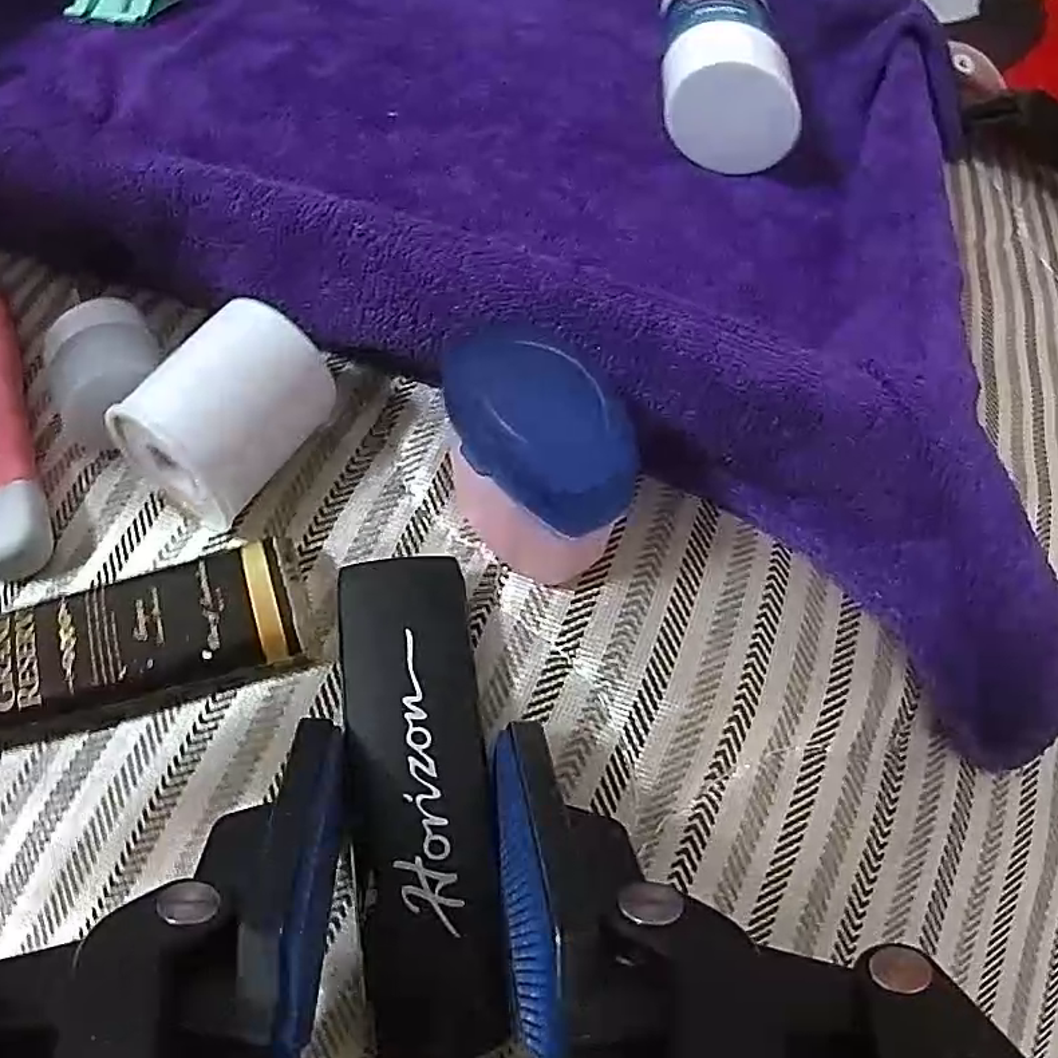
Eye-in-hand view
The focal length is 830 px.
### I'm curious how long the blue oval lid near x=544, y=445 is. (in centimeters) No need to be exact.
It's about 4 centimeters long.

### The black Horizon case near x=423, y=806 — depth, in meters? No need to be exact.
About 0.11 meters from the camera.

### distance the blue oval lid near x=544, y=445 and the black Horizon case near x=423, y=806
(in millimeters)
Approximately 54 millimeters.

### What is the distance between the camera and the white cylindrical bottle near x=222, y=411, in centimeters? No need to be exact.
It's about 13 centimeters away.

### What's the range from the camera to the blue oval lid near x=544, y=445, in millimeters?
Roughly 115 millimeters from the viewpoint.

